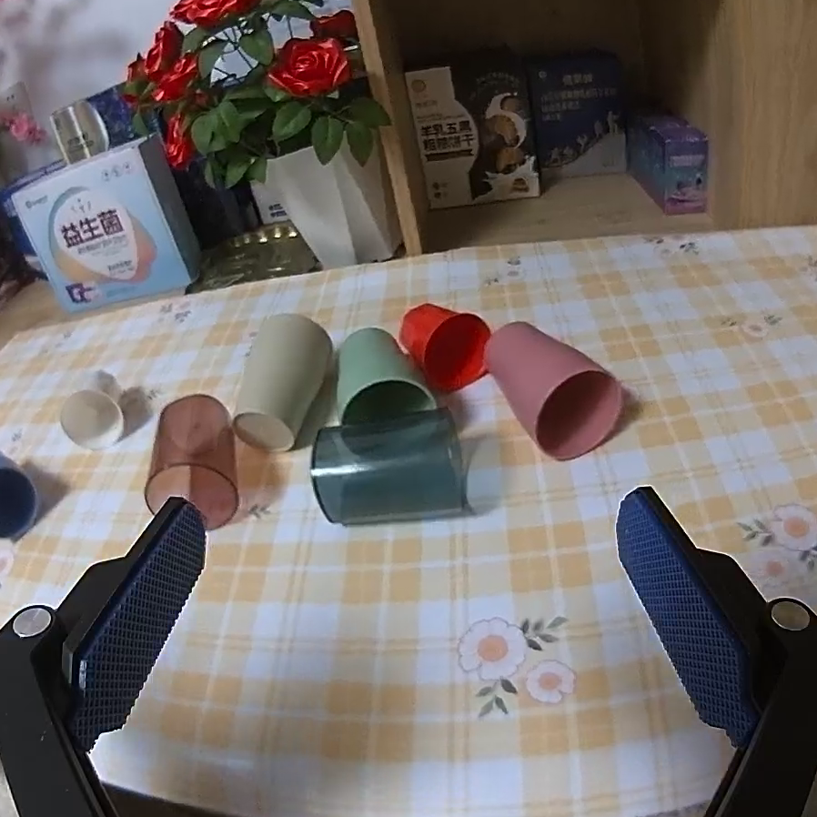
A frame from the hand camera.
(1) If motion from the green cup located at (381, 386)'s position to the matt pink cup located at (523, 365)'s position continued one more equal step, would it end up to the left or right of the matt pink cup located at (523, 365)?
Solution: right
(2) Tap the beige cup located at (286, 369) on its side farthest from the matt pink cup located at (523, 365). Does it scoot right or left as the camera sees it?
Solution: right
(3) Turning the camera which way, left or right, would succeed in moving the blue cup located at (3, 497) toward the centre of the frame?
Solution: left
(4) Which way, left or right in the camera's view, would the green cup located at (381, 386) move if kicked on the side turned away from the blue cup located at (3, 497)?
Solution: left
